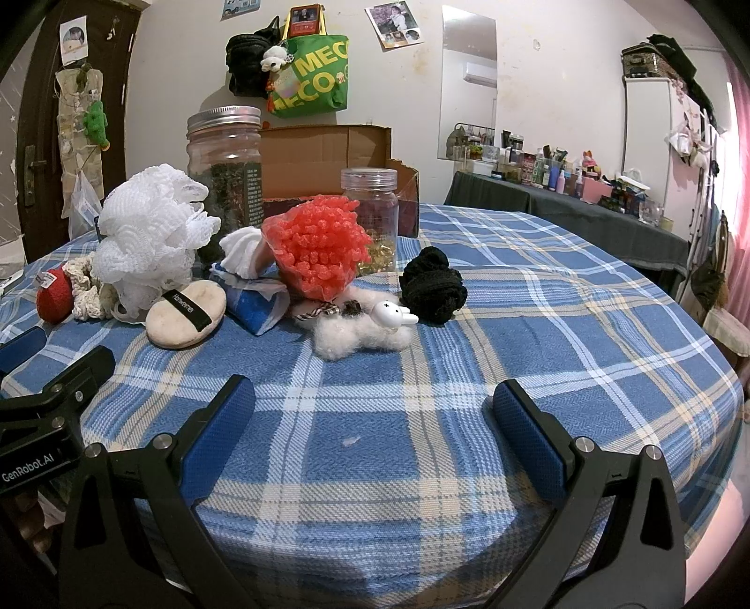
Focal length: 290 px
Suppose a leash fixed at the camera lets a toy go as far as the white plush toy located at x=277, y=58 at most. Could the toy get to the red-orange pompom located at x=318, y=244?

yes

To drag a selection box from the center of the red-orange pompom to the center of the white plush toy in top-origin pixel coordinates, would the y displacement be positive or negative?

negative

